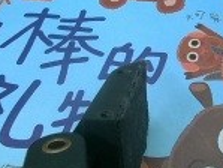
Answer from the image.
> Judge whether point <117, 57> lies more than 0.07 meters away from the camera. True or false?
true
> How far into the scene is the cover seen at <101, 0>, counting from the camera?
0.152 meters
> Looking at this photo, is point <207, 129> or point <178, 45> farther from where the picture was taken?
point <178, 45>
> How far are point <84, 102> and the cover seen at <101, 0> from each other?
0.053 meters
